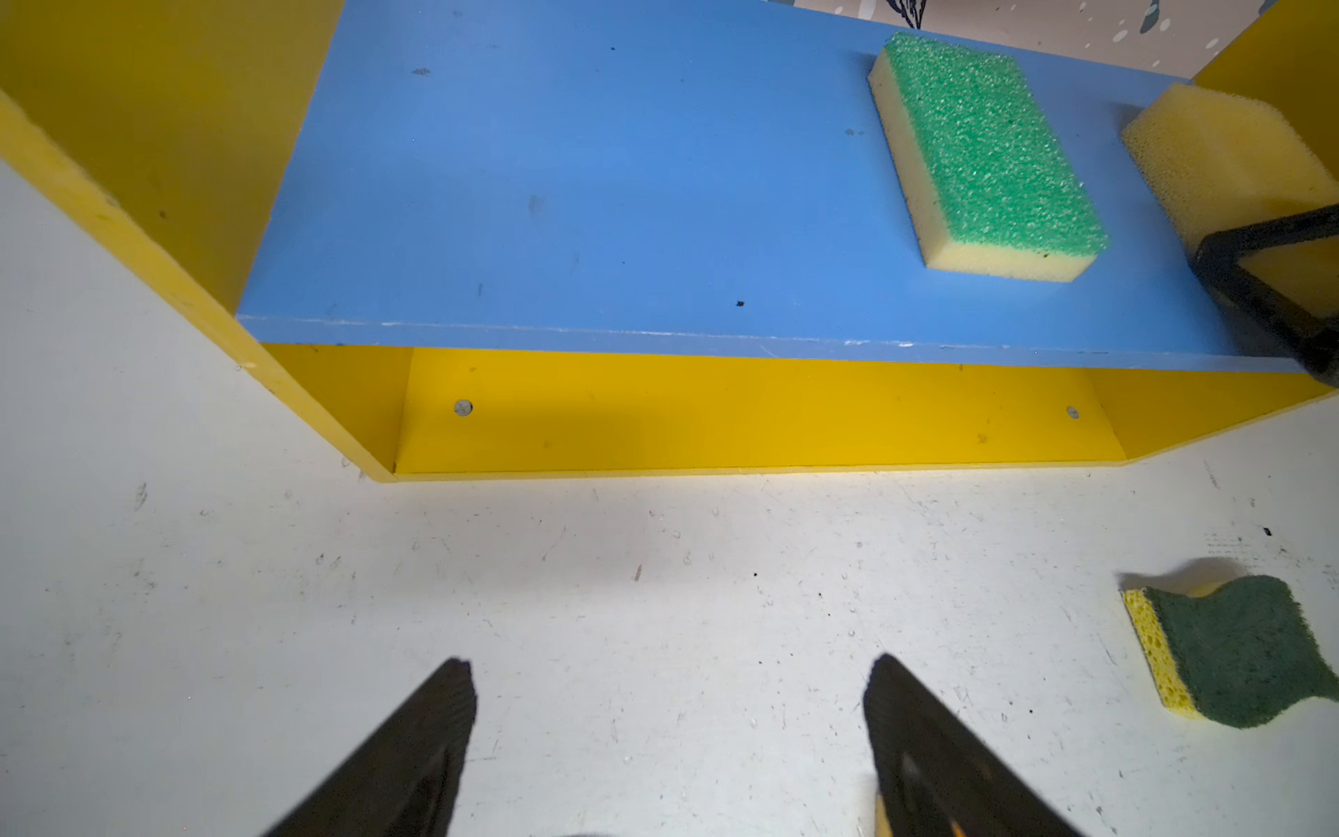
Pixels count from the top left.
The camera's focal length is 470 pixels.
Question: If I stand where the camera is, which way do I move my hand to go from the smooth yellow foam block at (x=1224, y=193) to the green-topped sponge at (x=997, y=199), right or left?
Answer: left

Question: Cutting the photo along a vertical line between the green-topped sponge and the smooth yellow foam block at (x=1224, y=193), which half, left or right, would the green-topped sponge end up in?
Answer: left

